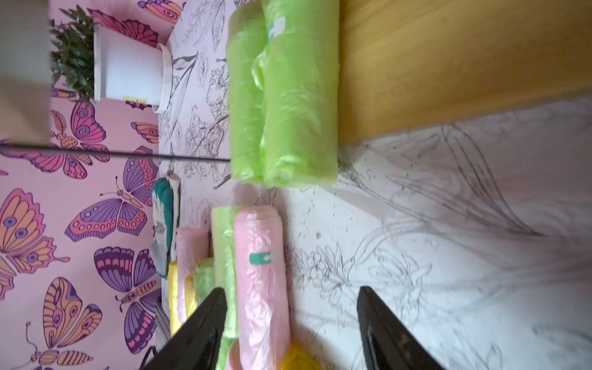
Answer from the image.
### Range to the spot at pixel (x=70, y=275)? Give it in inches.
21.8 inches

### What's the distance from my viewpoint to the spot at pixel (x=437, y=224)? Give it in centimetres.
12.2 centimetres

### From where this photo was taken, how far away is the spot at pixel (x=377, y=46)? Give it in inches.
5.3 inches

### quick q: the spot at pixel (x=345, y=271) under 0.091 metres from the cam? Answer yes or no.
no

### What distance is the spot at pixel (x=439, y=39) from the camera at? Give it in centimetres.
11.1 centimetres

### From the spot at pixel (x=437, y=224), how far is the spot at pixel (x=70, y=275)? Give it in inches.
32.6 inches

